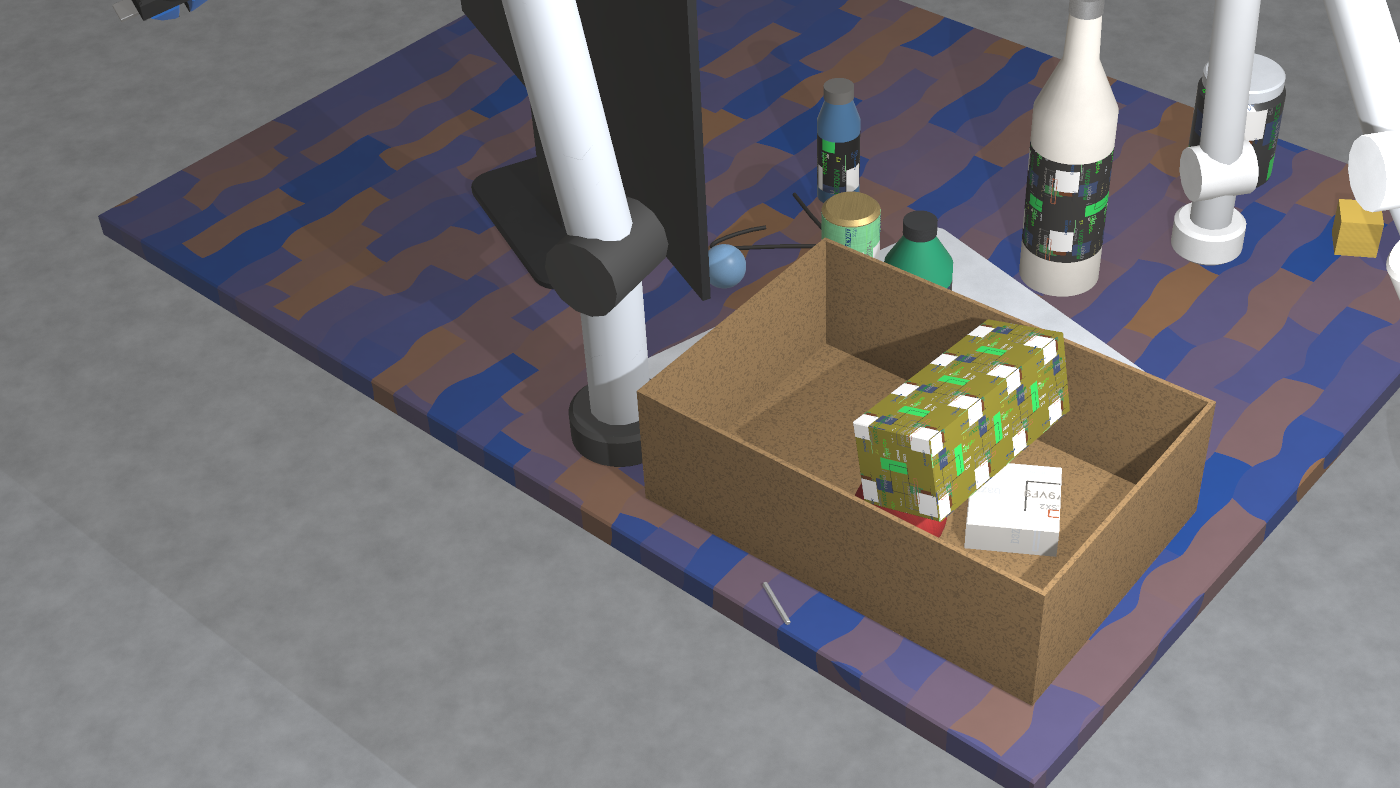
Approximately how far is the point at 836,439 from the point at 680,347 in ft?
0.64

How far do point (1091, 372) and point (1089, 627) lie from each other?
22.1cm

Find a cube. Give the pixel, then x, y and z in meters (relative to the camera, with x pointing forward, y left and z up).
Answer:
(1356,230), at (1.788, -0.630, 0.157)

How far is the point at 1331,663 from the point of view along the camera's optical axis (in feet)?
8.57

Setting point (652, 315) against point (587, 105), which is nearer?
point (587, 105)

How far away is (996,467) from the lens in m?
1.46

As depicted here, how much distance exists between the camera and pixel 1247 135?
1844mm

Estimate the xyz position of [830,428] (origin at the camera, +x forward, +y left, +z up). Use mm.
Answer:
(1641, -115, -30)

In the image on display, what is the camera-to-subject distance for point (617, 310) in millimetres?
1531

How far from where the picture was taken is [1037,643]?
1355mm

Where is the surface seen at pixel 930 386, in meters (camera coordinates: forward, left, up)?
(1.453, -0.180, 0.006)

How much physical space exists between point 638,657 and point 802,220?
0.98 metres

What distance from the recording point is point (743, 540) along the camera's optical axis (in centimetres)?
152.8

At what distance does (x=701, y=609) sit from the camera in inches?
107.86

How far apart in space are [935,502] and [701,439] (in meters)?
0.20

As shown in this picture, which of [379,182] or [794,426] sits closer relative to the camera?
[794,426]

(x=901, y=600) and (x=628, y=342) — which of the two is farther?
(x=628, y=342)

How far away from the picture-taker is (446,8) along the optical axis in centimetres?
414.5
